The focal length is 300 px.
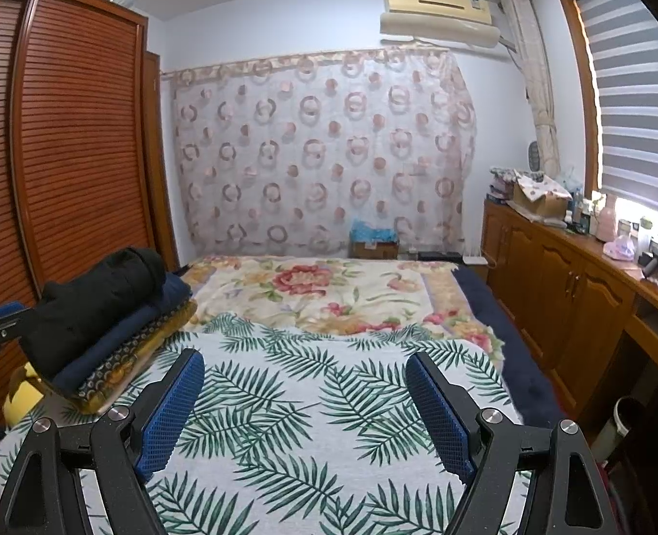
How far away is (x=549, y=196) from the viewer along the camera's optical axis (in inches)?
51.71

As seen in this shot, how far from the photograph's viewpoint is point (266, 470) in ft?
0.83

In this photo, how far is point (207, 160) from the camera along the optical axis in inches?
81.04

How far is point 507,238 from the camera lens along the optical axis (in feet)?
5.69

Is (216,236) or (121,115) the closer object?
(121,115)

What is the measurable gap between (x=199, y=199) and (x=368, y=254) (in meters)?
1.38

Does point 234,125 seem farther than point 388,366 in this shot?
Yes

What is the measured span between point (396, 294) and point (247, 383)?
0.92m

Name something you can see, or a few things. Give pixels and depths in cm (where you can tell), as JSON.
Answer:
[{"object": "palm-leaf blanket", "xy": [313, 416], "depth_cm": 32.6}, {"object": "floral blanket", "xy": [323, 295], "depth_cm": 121.2}, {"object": "folded black garment", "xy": [95, 305], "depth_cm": 31.4}, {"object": "wooden cabinet", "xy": [580, 300]}]

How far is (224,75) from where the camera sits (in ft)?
5.96

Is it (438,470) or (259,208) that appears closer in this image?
(438,470)

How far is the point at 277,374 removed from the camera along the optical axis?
1.309ft

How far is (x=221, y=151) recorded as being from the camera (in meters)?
2.03

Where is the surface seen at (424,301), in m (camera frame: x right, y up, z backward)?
(0.377, -0.134, -1.139)

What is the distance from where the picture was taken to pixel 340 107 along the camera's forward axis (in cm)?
189.0

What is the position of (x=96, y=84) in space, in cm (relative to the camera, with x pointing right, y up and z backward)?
(-90.8, 75.1, -75.0)

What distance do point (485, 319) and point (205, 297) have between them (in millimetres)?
1105

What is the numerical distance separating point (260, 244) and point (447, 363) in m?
2.03
